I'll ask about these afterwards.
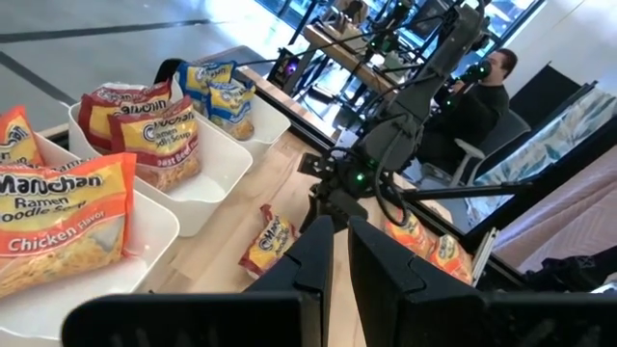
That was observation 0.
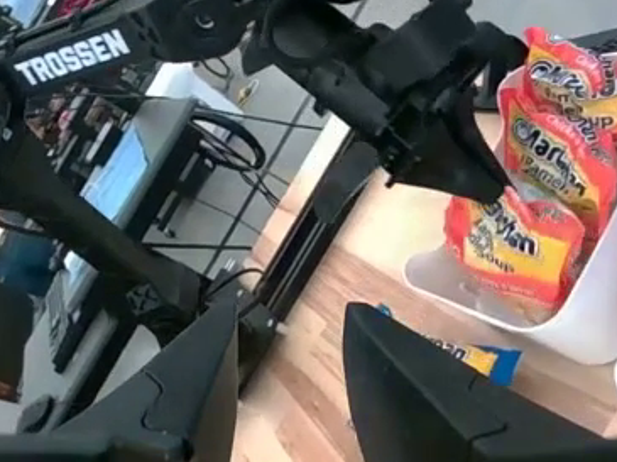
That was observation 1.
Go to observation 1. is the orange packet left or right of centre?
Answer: right
